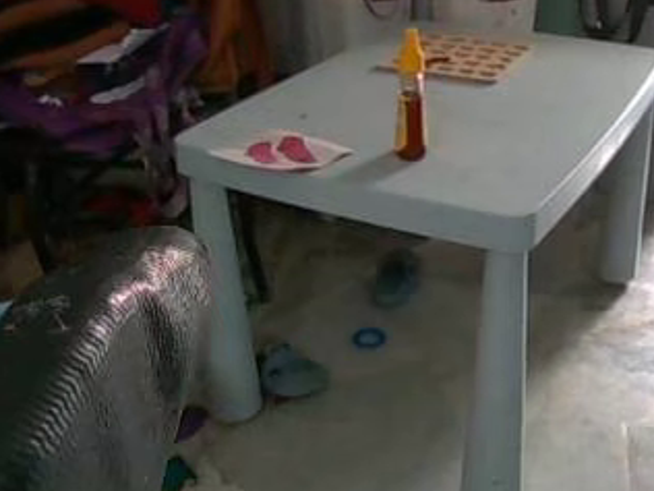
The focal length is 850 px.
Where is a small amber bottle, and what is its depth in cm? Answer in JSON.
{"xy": [412, 123], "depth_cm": 101.0}
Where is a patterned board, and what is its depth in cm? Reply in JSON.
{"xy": [458, 56], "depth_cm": 138.4}
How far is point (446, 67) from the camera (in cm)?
133.9
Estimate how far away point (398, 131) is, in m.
1.04
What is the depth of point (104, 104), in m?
1.26
